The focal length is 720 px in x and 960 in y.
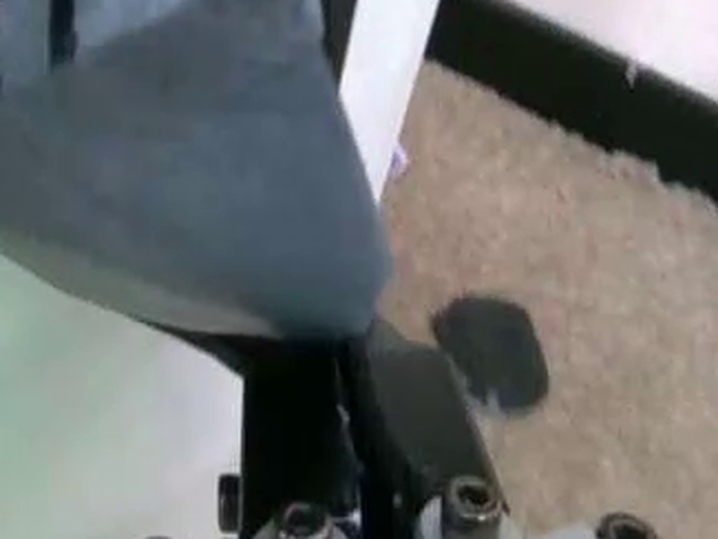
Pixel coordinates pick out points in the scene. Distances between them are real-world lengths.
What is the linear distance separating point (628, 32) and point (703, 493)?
0.23 meters

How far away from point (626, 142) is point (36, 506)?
44.4 cm

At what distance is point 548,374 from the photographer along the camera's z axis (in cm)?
40.7

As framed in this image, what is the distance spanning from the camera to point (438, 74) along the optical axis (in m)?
0.55

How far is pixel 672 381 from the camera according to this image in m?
0.42

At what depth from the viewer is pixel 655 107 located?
0.51 m

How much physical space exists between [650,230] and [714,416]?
0.363 ft

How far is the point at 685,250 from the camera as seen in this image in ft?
1.61

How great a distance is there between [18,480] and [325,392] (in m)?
0.13

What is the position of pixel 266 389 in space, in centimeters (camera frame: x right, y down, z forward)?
(-1.5, 1.4, 11.1)

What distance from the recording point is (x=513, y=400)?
39.1 centimetres

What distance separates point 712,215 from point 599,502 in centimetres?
22.0

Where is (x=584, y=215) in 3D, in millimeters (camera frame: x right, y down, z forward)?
(142, -25, 490)

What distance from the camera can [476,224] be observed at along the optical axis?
1.526 feet

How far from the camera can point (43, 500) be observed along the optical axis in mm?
198

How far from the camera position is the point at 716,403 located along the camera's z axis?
42.2 cm

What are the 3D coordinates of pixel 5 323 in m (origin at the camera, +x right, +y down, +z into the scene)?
(-0.082, 0.009, 0.156)

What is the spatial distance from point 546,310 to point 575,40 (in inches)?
6.33
